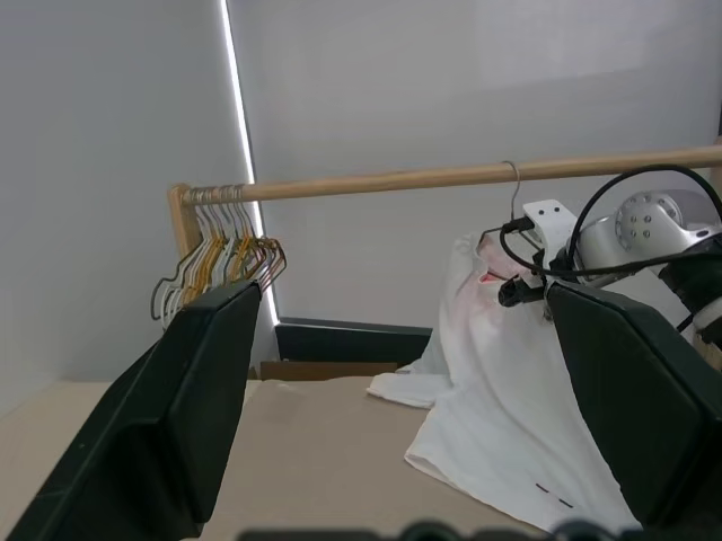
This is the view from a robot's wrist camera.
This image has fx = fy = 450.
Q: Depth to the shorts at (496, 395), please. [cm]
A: 59.3 cm
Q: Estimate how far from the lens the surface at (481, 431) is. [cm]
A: 54.8 cm
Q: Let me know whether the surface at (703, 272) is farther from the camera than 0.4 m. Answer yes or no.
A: No
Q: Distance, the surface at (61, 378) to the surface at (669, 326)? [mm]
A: 899 mm
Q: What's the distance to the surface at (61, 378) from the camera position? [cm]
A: 75.8 cm
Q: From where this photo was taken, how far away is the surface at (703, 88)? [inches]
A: 34.8 in
